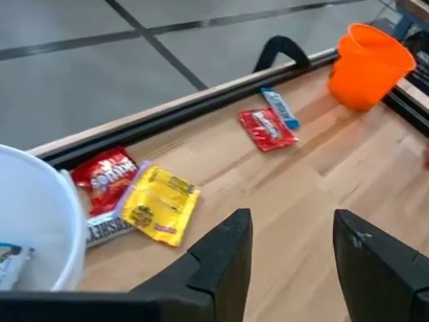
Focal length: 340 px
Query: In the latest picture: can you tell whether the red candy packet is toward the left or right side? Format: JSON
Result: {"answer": "left"}
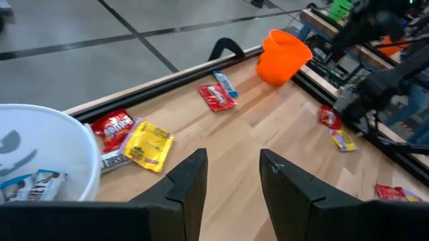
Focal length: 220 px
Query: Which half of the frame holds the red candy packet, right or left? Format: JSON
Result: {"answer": "left"}
